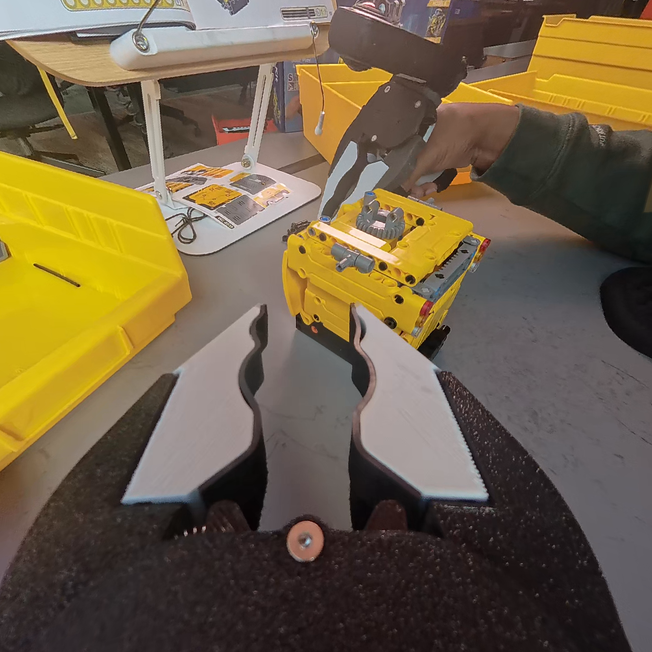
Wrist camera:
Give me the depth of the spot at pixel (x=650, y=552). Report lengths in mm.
171 mm
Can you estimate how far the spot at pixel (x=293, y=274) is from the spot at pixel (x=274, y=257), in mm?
143 mm
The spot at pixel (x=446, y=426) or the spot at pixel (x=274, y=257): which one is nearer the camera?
the spot at pixel (x=446, y=426)
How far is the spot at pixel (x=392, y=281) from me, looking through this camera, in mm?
166 mm
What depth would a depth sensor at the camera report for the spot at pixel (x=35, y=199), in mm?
251 mm
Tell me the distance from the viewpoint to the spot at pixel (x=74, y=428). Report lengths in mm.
197 mm
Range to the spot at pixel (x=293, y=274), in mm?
210 mm
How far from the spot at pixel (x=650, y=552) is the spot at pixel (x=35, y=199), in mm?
471 mm
